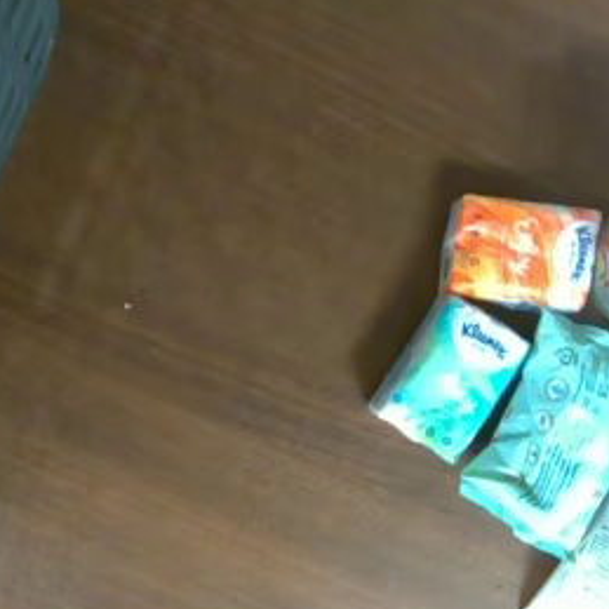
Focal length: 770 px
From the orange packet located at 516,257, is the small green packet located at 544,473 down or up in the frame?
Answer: Down.
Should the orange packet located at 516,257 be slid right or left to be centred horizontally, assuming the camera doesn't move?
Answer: Left.
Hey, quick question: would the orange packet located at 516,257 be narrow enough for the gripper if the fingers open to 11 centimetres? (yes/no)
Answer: Yes.
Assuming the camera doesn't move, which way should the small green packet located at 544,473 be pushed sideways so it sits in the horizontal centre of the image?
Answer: Left.
